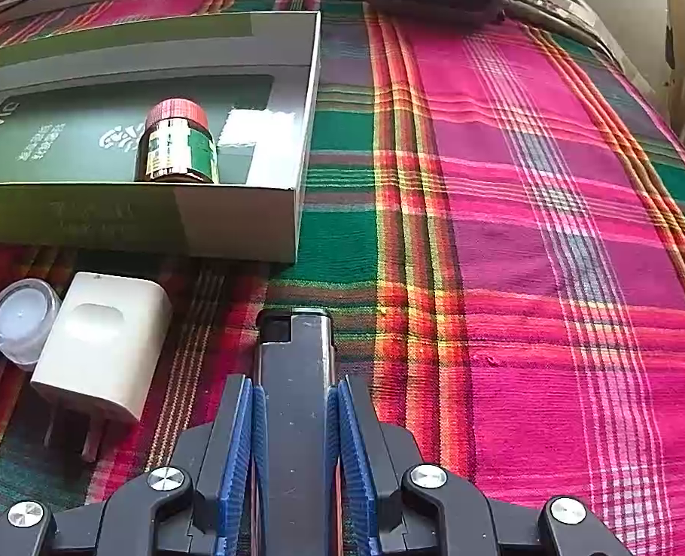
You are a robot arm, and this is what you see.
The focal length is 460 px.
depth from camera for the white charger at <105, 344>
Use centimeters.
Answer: 11.4cm
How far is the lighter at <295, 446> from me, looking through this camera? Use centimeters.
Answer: 11.1cm
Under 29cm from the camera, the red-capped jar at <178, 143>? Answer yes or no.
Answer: Yes
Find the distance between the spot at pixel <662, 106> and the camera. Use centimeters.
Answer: 38.2cm
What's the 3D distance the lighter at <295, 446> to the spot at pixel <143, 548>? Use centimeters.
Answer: 5.7cm
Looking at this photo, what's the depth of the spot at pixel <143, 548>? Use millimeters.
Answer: 57mm
